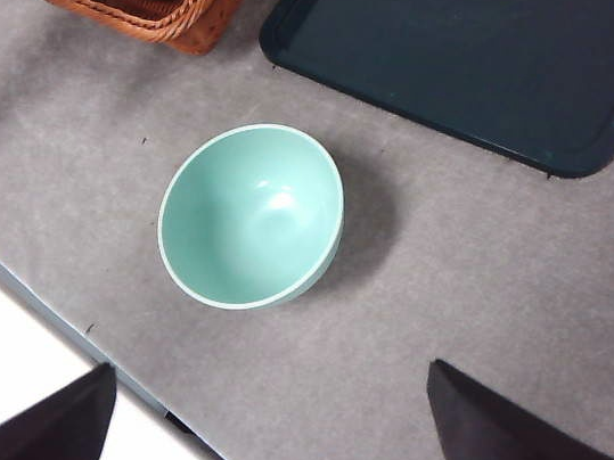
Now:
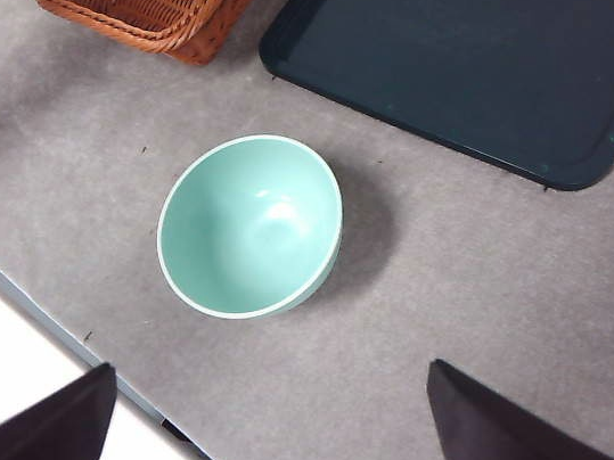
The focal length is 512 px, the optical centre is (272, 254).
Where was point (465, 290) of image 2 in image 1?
[467, 280]
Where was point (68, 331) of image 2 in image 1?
[70, 324]
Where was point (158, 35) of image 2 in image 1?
[158, 24]
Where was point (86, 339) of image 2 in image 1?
[87, 332]
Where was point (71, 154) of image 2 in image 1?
[71, 145]
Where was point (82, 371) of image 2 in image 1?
[83, 365]
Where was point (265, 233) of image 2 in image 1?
[266, 224]
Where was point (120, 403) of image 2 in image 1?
[122, 396]
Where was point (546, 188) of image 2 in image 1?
[549, 176]
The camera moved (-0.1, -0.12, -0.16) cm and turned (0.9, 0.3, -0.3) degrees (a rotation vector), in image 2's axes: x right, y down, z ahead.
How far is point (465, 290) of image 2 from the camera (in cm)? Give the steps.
In image 1: (467, 280)
Lens distortion: small
Corrected for the turn = (467, 280) rotated by (-0.9, -0.3, 0.3) degrees = (464, 289)
Parallax in x = 464 − 465 = -1 px, too small to triangulate
Estimated depth ≈ 31.0 cm
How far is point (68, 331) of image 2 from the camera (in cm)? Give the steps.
In image 1: (70, 324)
Lens distortion: small
Corrected for the turn = (70, 324) rotated by (-0.9, -0.3, 0.3) degrees = (66, 331)
Parallax in x = 66 − 68 = -2 px, too small to triangulate
Estimated depth ≈ 39.4 cm
